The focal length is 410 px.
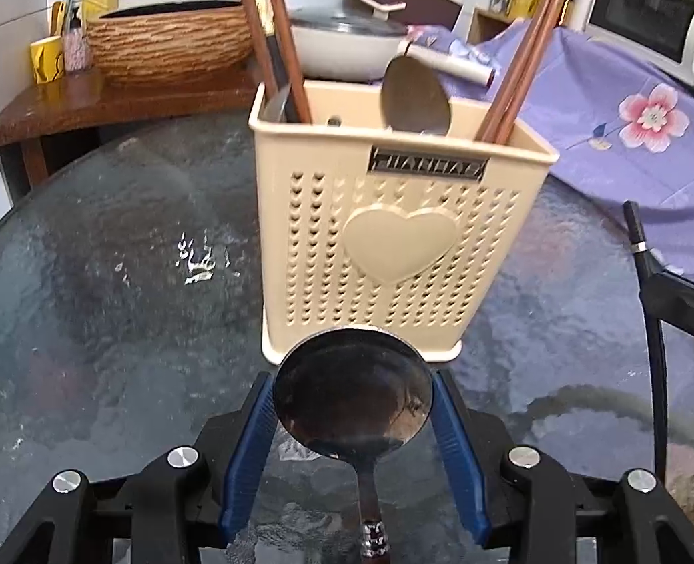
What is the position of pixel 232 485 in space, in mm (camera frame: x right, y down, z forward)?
(-24, 42, 75)

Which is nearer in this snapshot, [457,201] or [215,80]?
[457,201]

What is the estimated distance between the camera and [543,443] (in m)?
0.23

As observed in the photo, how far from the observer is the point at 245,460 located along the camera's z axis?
3.34 inches

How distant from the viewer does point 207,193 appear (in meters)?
0.40

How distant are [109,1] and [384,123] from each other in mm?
1000

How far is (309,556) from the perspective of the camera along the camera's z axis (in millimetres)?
169

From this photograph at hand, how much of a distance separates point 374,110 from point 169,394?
0.21 metres

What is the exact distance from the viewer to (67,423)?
0.20 meters

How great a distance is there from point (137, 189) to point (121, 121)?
32.9cm

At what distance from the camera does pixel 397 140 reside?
15.6cm

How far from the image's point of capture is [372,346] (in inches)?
4.60

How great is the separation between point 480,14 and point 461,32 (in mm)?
93

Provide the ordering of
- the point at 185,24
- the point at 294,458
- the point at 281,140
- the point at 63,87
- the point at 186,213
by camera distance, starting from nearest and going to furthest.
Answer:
the point at 281,140, the point at 294,458, the point at 186,213, the point at 185,24, the point at 63,87

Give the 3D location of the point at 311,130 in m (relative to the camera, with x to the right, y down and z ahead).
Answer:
(-0.014, -0.058, 0.150)

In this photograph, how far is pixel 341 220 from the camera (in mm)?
183

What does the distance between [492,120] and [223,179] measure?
11.98 inches

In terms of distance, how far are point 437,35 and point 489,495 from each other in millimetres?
932

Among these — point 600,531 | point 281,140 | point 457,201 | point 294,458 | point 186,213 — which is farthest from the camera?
point 186,213

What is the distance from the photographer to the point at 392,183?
0.17 metres

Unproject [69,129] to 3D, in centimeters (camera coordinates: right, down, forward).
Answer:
(-49.8, -26.9, 57.2)

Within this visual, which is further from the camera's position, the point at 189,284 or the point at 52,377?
the point at 189,284
